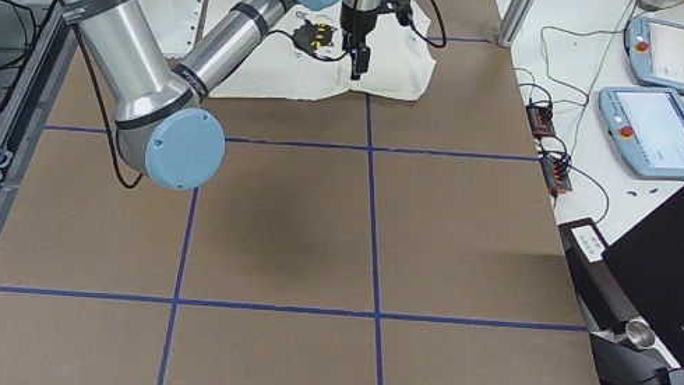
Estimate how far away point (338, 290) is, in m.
1.034
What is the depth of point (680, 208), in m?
0.826
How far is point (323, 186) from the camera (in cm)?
117.8
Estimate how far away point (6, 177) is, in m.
2.162
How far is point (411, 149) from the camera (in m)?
1.237
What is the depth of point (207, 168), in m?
0.726
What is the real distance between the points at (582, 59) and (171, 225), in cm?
131.8
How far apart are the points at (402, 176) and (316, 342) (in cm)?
43.4
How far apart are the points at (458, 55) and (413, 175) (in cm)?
43.9
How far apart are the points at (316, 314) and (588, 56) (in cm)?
120.9
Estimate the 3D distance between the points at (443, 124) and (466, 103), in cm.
9.8
